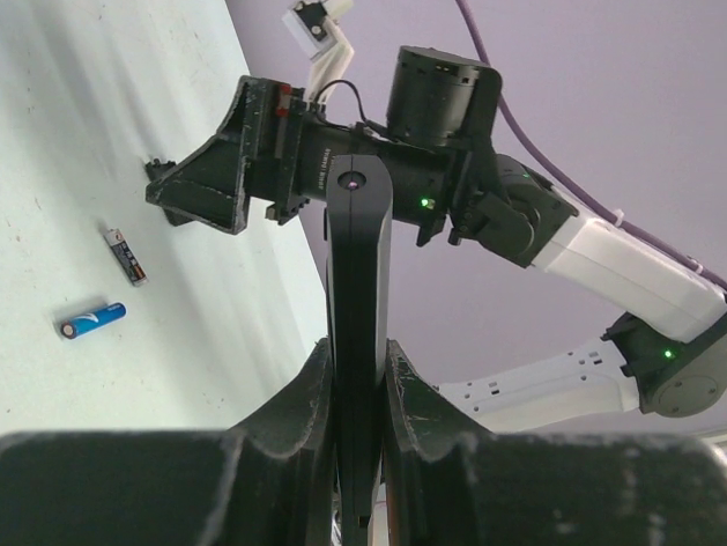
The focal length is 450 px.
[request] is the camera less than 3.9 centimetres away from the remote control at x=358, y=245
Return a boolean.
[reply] false
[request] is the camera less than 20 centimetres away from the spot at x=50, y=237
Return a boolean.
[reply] false
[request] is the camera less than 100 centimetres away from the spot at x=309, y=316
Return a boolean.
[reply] true
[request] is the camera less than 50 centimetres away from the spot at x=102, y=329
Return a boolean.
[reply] true
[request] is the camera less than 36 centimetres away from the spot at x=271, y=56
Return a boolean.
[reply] false
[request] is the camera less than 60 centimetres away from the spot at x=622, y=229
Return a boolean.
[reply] true
